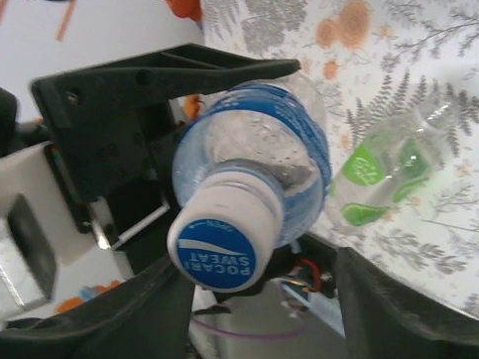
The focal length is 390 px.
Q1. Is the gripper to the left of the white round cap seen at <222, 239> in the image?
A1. no

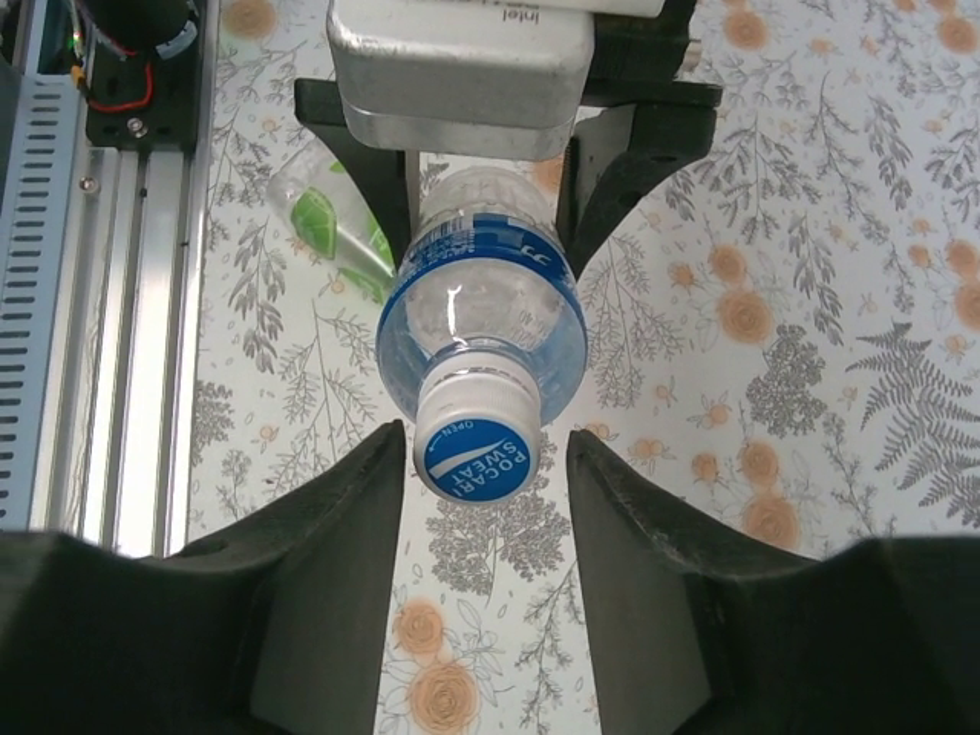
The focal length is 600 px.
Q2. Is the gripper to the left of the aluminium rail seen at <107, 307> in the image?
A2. no

